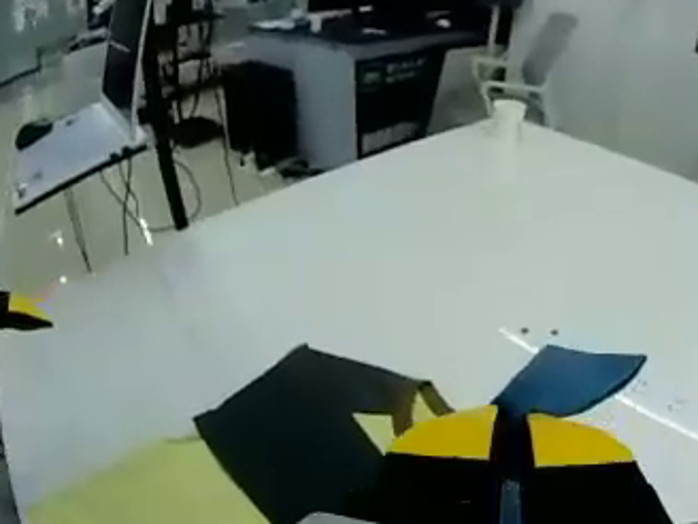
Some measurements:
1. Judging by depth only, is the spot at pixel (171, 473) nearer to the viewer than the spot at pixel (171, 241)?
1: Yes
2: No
1
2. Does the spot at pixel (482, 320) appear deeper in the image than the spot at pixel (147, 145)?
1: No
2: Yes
1
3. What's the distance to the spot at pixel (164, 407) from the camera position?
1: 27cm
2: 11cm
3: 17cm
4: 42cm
4
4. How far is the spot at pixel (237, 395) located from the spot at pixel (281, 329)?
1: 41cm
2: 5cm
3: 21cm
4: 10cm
4
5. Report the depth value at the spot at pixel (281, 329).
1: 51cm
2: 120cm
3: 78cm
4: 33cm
1
